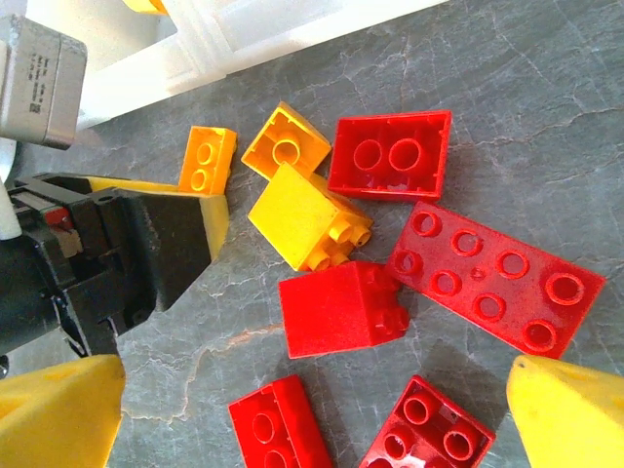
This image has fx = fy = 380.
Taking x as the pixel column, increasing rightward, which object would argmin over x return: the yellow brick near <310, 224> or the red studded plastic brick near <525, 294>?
the yellow brick

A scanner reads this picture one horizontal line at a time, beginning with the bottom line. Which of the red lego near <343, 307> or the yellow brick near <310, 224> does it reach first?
the red lego

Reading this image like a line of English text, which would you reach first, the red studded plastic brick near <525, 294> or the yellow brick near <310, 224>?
the yellow brick

